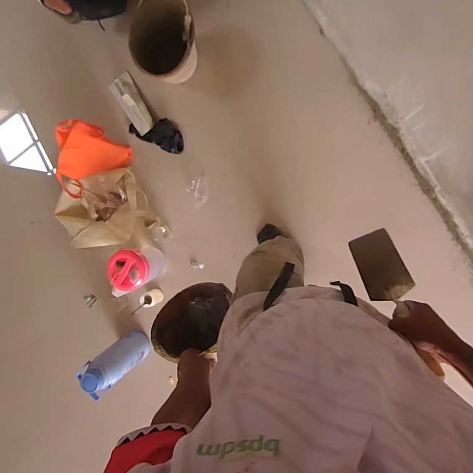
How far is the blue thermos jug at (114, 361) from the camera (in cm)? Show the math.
Endpoints: (82, 390), (145, 334)
Actual span ≈ 35.3 cm
Span in pixels = √((145 − 82)² + (390 − 334)²) = 84 px
Focal length ≈ 320 px
Distance = focal length × actual span / span in pixels = 320 × 35.3 / 84 = 134.5 cm
